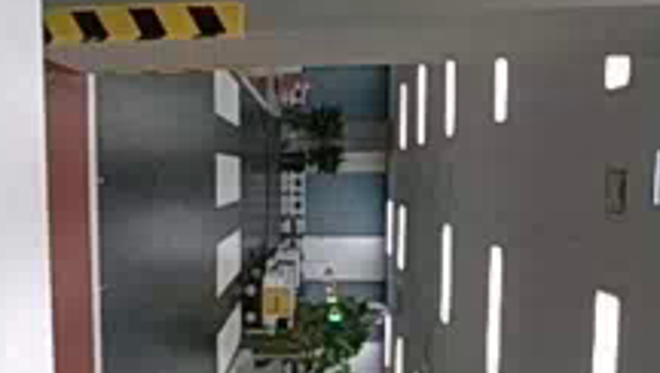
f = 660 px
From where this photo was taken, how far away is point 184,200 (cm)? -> Roughly 515cm.
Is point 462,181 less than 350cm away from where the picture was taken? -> No.
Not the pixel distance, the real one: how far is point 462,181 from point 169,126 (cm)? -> Roughly 440cm.
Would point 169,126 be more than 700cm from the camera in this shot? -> No.
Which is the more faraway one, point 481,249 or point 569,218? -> Point 481,249.
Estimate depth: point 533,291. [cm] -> Roughly 540cm.
